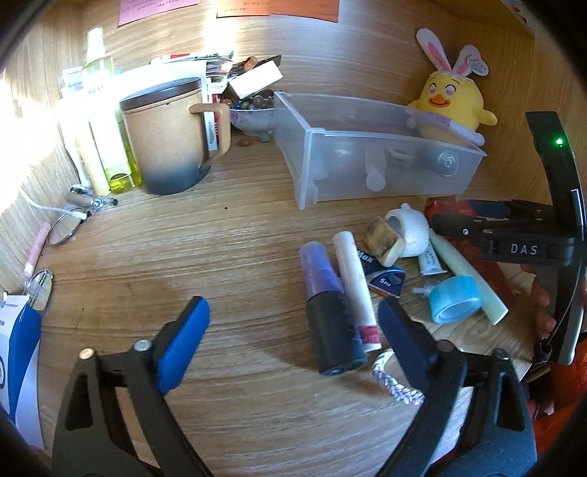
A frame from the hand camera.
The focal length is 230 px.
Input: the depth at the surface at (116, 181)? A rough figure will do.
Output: ~21 centimeters
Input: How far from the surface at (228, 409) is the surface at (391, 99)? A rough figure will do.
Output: ~56 centimeters
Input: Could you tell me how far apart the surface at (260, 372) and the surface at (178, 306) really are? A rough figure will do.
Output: ~7 centimeters
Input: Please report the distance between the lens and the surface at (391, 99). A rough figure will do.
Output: ~39 centimeters
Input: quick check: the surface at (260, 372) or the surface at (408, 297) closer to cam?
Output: the surface at (260, 372)
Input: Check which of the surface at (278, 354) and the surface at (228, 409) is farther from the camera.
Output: the surface at (278, 354)
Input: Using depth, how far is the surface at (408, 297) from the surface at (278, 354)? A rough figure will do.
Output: ~10 centimeters
